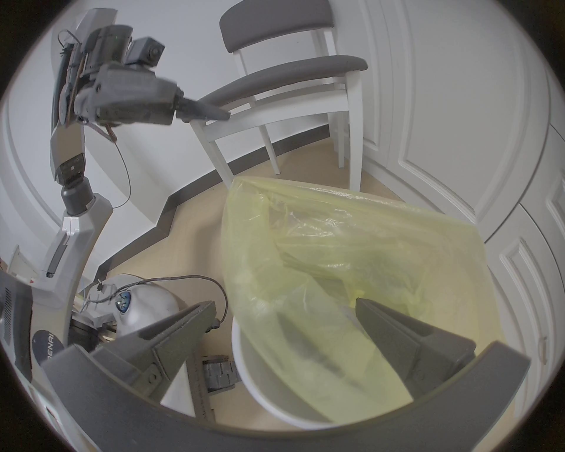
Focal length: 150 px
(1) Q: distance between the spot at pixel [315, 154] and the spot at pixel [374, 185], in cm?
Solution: 41.4
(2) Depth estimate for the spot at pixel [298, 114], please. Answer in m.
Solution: 0.239
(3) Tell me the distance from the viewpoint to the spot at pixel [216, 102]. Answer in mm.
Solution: 218
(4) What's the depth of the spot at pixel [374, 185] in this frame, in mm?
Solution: 558
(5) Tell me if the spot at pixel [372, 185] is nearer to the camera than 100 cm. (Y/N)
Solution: Y
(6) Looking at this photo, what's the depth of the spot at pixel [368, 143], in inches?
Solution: 19.8
